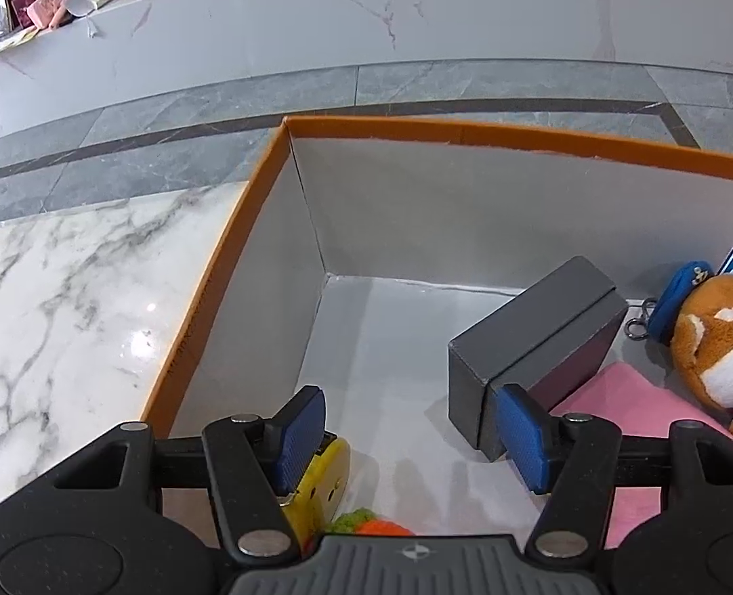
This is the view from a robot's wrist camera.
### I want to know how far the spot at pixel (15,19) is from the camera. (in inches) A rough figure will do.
47 in

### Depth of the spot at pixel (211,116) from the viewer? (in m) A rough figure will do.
1.18 m

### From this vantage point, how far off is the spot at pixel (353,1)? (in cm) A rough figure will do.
107 cm

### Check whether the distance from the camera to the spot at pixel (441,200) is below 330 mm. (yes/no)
yes

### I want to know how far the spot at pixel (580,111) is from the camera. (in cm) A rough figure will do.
103 cm

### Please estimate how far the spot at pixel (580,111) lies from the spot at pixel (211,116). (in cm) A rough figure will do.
90 cm

